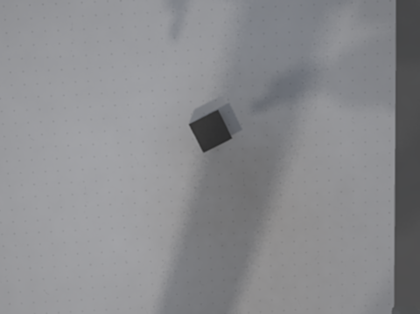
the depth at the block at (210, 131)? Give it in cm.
About 32.6cm.
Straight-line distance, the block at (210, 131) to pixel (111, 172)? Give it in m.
Straight line: 0.115m.
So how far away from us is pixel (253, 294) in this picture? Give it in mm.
Looks like 377mm.
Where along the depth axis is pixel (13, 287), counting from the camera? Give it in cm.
The depth is 35.5cm.
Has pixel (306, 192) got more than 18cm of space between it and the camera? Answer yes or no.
yes
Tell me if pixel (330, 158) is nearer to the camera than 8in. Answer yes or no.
no
